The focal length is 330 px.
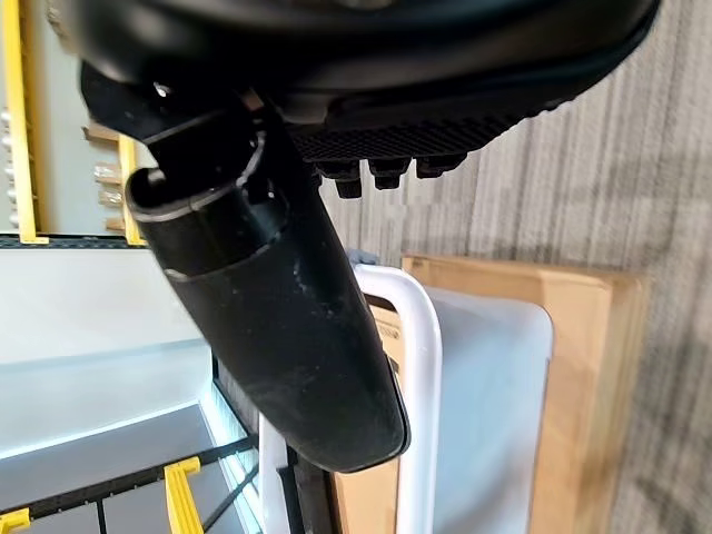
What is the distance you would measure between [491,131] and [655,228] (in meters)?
0.629

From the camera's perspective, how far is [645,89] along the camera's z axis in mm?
522

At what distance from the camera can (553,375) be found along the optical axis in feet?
1.677

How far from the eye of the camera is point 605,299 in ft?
1.556

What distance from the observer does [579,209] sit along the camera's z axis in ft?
2.000

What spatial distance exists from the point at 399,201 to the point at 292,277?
98.9 centimetres

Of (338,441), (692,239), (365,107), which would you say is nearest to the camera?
(365,107)

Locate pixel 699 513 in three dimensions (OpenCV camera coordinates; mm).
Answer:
(508, 348, 478)

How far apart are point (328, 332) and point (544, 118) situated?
2.511ft

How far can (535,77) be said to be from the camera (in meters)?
0.054

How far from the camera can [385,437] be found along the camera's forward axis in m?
0.089

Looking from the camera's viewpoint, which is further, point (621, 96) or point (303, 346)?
point (621, 96)

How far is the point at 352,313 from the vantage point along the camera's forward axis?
0.241 ft

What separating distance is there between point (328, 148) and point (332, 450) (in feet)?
0.242

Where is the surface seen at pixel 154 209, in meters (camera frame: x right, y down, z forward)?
(-0.033, -0.011, 0.055)

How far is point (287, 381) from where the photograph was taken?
7.1cm

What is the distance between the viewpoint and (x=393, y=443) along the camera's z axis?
0.303 ft

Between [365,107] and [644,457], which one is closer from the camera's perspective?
[365,107]

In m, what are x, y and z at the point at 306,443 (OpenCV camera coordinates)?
(-0.012, 0.041, 0.083)

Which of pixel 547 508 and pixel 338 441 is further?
pixel 547 508

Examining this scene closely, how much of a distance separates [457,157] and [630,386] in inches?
23.33

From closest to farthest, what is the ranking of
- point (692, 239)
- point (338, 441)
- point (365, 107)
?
point (365, 107) < point (338, 441) < point (692, 239)

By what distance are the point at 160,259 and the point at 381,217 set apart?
3.457 ft
